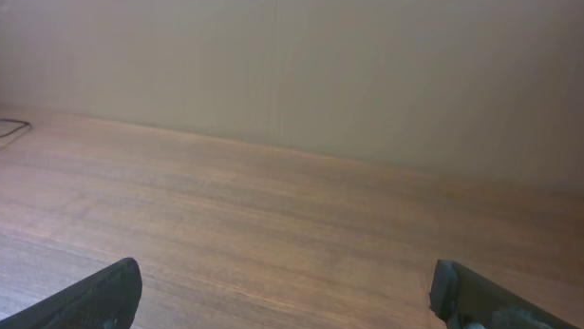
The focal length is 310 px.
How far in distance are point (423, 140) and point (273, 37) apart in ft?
1.14

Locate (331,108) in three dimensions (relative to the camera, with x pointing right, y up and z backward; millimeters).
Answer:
(79, 110, -607)

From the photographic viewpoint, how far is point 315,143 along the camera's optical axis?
2.118ft

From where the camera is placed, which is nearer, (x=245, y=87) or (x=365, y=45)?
(x=365, y=45)

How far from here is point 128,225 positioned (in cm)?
39.6

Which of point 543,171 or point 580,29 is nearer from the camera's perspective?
point 580,29

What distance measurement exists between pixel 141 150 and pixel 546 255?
674mm

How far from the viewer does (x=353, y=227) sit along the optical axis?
42.5 centimetres

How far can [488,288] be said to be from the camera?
7.3cm

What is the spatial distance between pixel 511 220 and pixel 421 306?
260mm

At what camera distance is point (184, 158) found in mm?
584

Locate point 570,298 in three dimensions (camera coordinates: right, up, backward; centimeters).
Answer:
(30.5, -14.6, -33.7)

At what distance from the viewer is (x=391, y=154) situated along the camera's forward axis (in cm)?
61.5

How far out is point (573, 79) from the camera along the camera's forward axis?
1.595 feet

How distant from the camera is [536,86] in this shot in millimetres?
503

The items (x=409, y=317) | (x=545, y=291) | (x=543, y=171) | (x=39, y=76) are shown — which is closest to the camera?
(x=409, y=317)

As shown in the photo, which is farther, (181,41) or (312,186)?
(181,41)

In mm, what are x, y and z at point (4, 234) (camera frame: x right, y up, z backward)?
(-345, -84, -366)

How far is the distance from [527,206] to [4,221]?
29.95 inches

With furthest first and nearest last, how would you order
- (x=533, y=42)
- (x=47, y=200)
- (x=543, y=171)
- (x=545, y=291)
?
(x=543, y=171), (x=533, y=42), (x=47, y=200), (x=545, y=291)

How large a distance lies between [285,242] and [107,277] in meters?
0.32

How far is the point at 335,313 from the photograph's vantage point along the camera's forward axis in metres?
0.30

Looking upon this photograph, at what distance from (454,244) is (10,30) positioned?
1.01 metres
